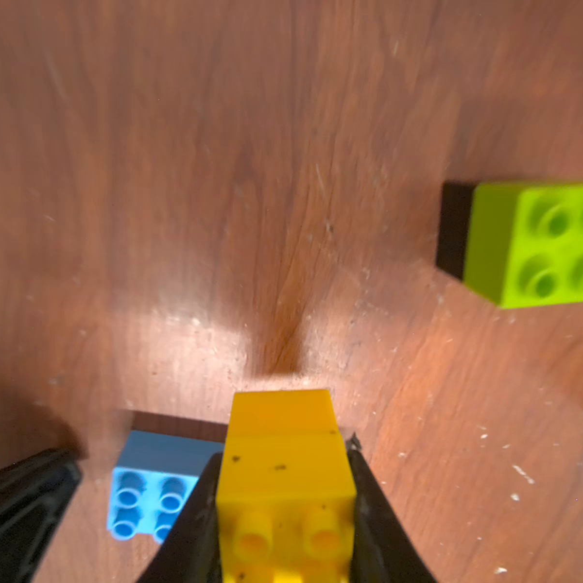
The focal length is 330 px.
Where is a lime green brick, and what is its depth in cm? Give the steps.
Location: (547, 231)
Opposite edges: (549, 185), (550, 304)
Apparent size = √((550 - 549)² + (304 - 185)²) = 119 px
Real size ≈ 3.1 cm
Depth = focal length × real size / apparent size = 330 × 3.1 / 119 = 8.6 cm
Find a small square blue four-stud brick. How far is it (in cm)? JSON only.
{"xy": [162, 462], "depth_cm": 13.2}
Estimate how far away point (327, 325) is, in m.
0.134
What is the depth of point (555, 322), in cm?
14.5
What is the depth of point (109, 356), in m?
0.129
